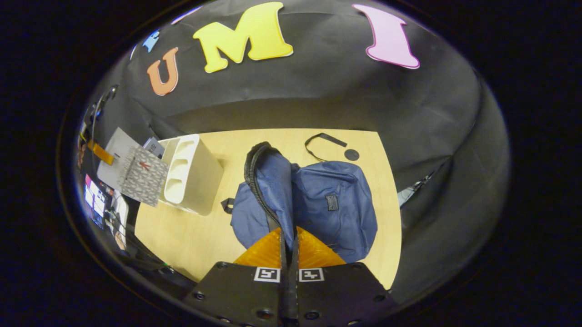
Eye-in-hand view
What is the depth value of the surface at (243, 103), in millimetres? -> 497 mm
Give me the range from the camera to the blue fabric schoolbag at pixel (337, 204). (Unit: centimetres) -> 36.0 cm
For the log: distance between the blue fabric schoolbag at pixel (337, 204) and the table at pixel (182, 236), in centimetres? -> 55.3 cm
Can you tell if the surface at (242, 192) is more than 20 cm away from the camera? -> Yes
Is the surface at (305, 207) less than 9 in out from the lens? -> No
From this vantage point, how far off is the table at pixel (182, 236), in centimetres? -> 36.2 cm
